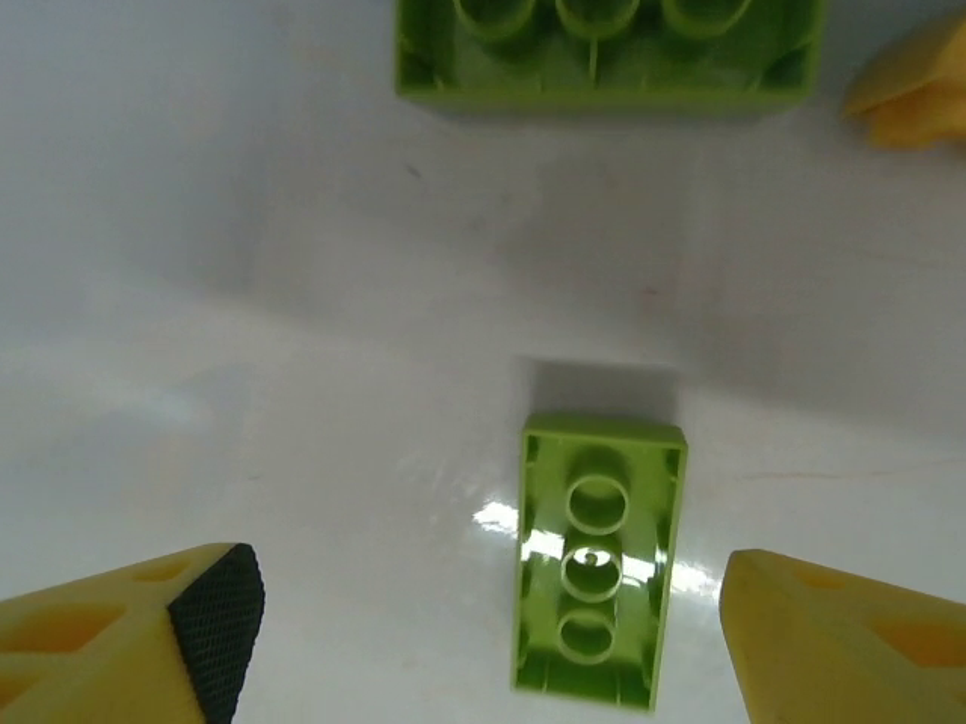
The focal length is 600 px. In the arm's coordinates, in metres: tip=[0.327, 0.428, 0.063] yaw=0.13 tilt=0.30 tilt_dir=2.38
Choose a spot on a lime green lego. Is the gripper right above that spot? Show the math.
Lime green lego: at (601, 475)
Spot straight below the gripper: (517, 487)
Error right in the picture ≈ 0.017 m
Error up in the picture ≈ 0.005 m
Picture right, in the arm's axes = (cos(yaw), sin(yaw)) = (cos(0.13), sin(0.13)) = (0.992, 0.130)
Picture up, in the arm's axes = (-sin(yaw), cos(yaw)) = (-0.130, 0.992)
Move = error right × picture right + error up × picture up = 0.017 × (0.992, 0.130) + 0.005 × (-0.130, 0.992) = (0.016, 0.007) m
Target = tip + move = (0.327, 0.428) + (0.016, 0.007) = (0.343, 0.435) m
Length of the move = √(0.016² + 0.007²) = 0.017 m
Lined up (within 0.02 m)? 0.017 < 0.02, so yes
